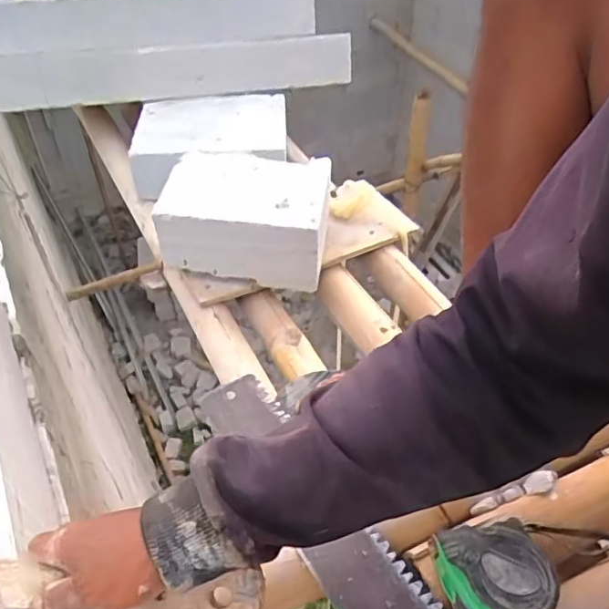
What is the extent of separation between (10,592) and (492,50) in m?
0.461

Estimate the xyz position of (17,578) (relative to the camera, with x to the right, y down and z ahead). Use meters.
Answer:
(-0.192, 0.183, 0.361)

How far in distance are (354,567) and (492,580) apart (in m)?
0.102

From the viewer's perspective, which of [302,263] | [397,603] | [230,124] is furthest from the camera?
[230,124]

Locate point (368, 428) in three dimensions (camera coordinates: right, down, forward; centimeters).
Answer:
(3.7, 7.3, 33.3)

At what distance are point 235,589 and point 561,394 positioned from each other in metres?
0.237

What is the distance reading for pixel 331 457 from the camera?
0.331m

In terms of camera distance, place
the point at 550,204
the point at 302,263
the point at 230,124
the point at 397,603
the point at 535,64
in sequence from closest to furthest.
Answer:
the point at 550,204
the point at 535,64
the point at 397,603
the point at 302,263
the point at 230,124

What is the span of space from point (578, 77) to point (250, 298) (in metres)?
0.459

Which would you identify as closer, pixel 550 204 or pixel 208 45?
pixel 550 204

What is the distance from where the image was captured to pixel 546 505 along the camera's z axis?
488 millimetres

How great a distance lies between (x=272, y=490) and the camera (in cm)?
33.0

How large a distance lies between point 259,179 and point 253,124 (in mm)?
196

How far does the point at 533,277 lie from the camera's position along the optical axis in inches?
11.60

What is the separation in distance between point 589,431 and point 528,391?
0.050m

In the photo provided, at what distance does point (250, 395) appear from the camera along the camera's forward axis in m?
0.578

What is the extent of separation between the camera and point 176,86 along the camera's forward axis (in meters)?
0.966

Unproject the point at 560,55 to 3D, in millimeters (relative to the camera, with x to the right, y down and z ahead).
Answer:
(144, -140, 350)

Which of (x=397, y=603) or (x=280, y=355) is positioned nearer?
(x=397, y=603)

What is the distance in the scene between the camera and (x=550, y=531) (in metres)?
0.463

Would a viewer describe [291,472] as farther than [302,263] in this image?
No

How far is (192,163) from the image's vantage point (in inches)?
29.19

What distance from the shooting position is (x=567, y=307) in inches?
10.72
